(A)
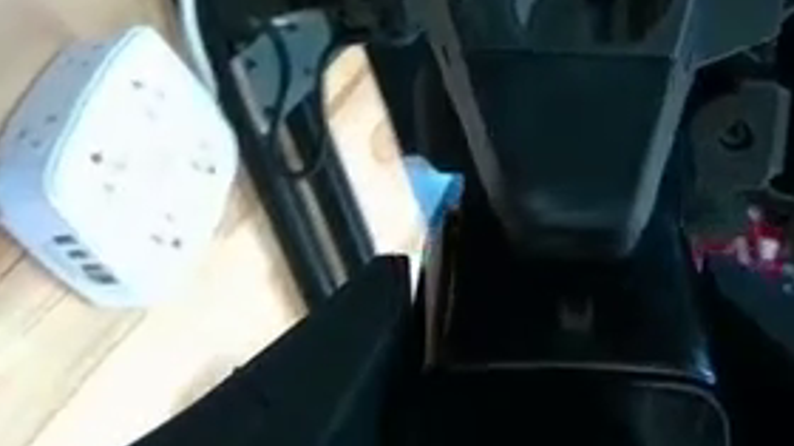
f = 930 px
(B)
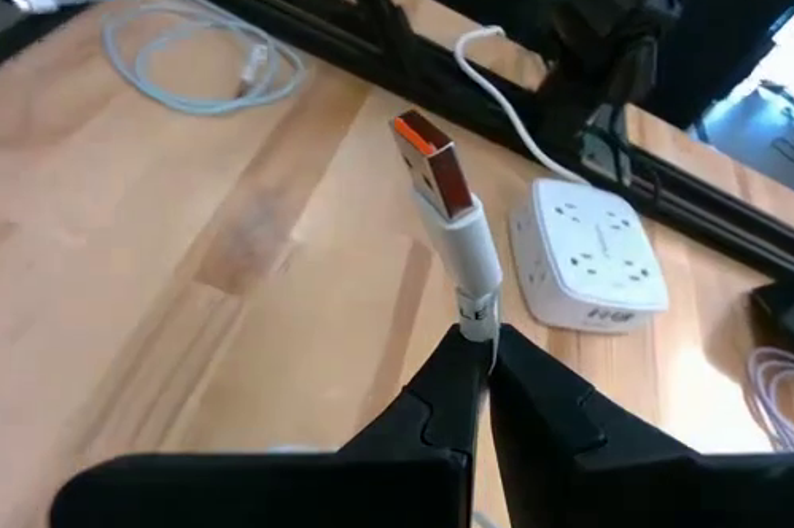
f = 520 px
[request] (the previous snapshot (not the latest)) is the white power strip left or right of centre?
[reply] left
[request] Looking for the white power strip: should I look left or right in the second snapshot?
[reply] right
